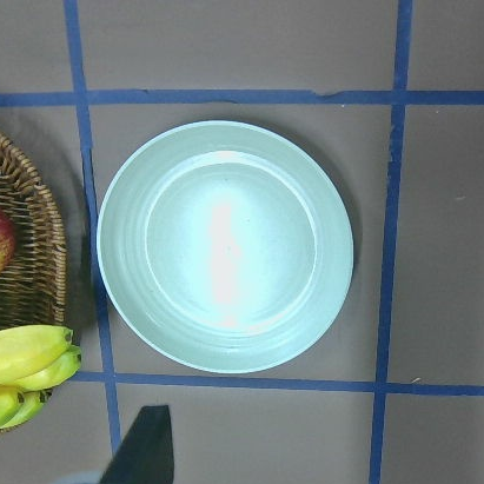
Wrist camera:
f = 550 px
Q: Judging by the image, how wide do you think the plate is? A rough figure will do.
A: approximately 20 centimeters
Q: How far is the plate from where the picture was taken? A rough figure will do.
A: approximately 44 centimeters
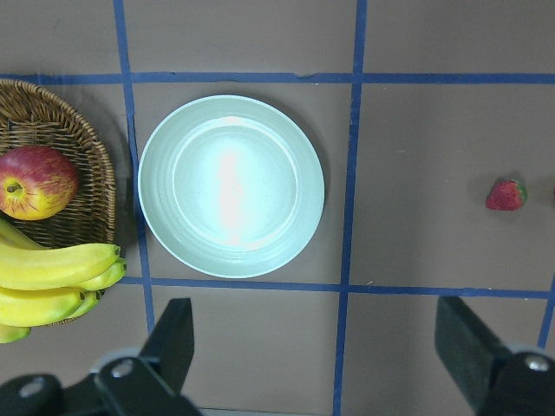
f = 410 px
Q: How far is the plate from where the picture was taken? A rough figure will do.
A: approximately 44 centimeters
